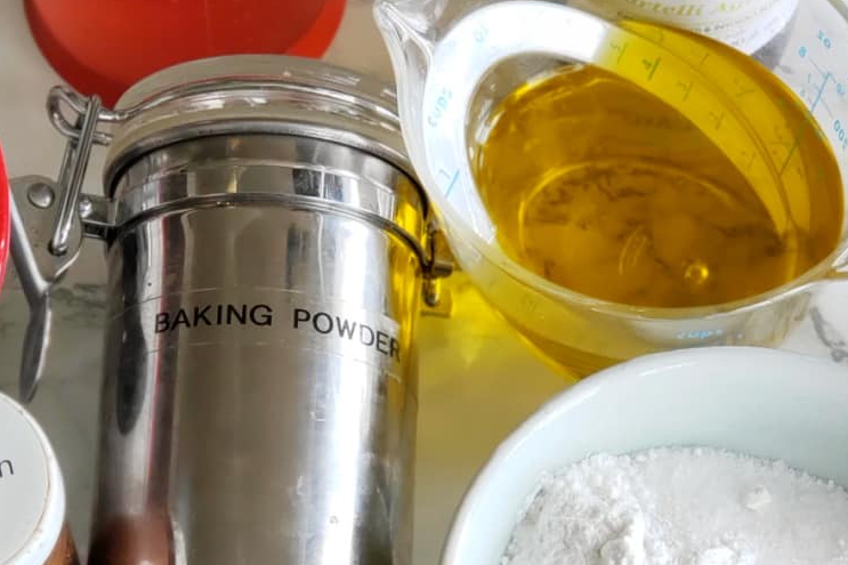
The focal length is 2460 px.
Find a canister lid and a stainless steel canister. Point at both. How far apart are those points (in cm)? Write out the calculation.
Canister lid: at (257, 106), depth ≈ 53.4 cm
Stainless steel canister: at (244, 380), depth ≈ 51.8 cm
Difference across the image ≈ 5.9 cm
Depth difference = 53.4 − 51.8 = 1.6 cm
Straight-line distance = √(difference across the image² + depth difference²) = √(5.9² + 1.6²) = 6.1 cm
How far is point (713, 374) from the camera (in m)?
0.515
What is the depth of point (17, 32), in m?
0.620
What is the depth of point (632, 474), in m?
0.526
